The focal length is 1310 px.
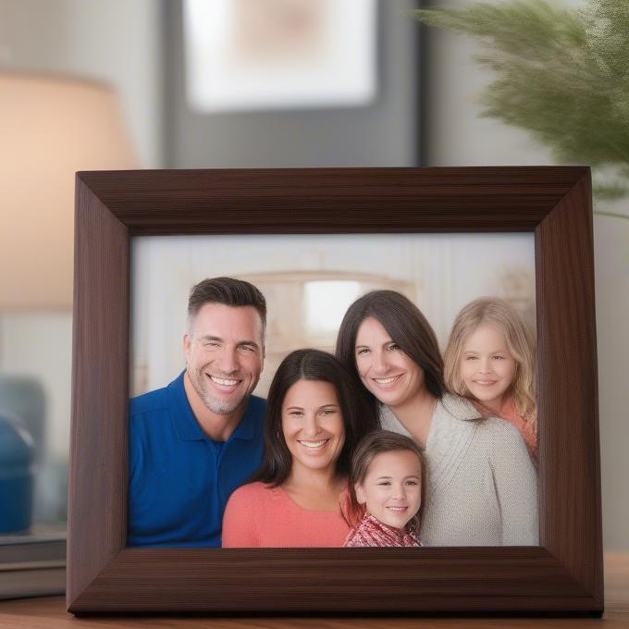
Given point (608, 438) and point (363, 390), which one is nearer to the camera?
point (363, 390)

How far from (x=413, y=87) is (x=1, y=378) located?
35.8 inches

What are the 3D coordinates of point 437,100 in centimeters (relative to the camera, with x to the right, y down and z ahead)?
(20, -34, 208)

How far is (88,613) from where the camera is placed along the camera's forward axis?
814 millimetres

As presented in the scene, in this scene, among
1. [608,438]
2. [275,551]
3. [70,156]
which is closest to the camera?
[275,551]

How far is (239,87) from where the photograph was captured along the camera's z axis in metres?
2.28

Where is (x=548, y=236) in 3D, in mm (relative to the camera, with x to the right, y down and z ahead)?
(149, -50, 833)

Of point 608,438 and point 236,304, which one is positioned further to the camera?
point 608,438

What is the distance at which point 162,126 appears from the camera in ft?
7.90

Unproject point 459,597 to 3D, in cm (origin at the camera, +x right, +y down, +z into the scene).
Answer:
(9, 17, 79)

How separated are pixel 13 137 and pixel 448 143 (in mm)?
828

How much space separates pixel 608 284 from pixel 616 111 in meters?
1.08

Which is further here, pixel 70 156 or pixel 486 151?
pixel 486 151

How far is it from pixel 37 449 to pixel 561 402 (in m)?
0.73

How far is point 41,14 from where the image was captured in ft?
8.73

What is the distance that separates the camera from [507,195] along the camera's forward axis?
83 centimetres

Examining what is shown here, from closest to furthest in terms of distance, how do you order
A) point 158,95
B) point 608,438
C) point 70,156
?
1. point 70,156
2. point 608,438
3. point 158,95

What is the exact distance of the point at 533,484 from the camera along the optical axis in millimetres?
813

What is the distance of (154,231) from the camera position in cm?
85

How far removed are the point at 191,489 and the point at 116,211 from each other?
0.19 meters

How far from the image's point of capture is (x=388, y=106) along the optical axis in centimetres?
209

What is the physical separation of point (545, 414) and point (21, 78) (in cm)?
88

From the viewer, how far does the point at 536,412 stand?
2.70 ft
